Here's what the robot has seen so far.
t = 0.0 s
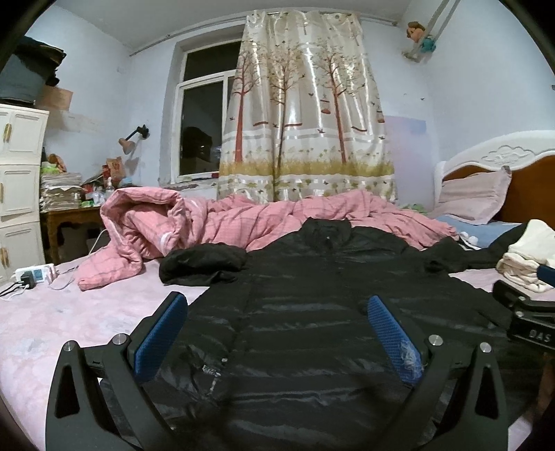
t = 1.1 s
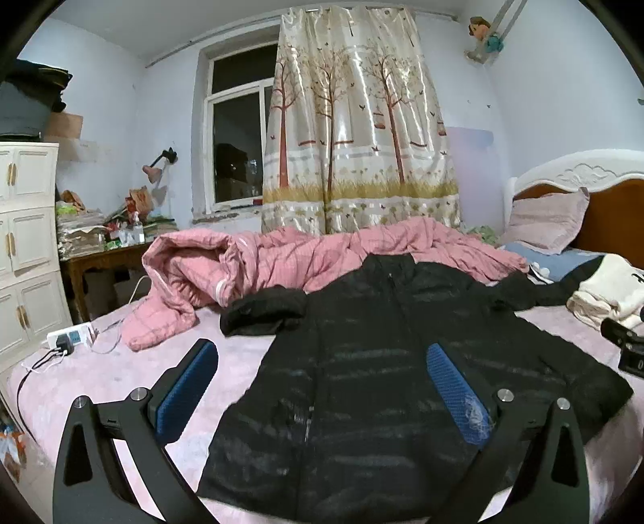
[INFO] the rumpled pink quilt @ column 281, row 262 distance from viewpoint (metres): 0.80
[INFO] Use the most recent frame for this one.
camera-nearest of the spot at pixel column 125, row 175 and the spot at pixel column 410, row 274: spot at pixel column 410, row 274
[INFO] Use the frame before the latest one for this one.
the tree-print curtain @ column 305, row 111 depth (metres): 1.23
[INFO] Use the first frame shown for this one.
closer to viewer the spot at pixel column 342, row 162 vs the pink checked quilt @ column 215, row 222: pink checked quilt @ column 215, row 222
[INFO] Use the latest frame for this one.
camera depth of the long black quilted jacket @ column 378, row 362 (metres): 0.35
